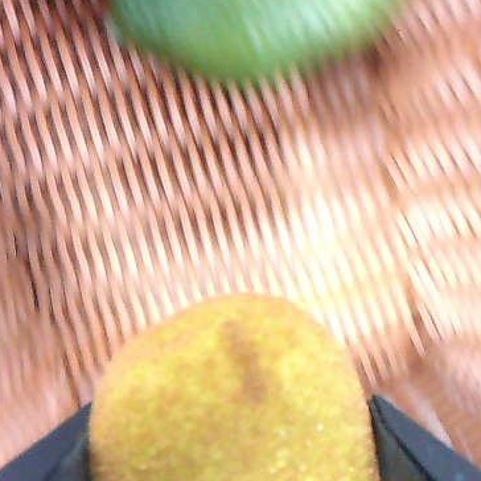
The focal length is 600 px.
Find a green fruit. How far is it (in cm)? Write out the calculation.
Pixel: (257, 5)
Opposite edges: (111, 19), (390, 19)
Size in the image = 390 - 111 = 279 px
True size ≈ 7.8 cm
Distance from the camera = focal length * true size / size in the image = 600 * 7.8 / 279 = 16.8 cm
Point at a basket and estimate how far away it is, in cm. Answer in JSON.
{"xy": [202, 218], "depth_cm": 21.4}
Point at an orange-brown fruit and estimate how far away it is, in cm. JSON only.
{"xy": [237, 451], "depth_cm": 9.0}
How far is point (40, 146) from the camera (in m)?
0.205
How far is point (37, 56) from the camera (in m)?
0.199
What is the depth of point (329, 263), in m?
0.220
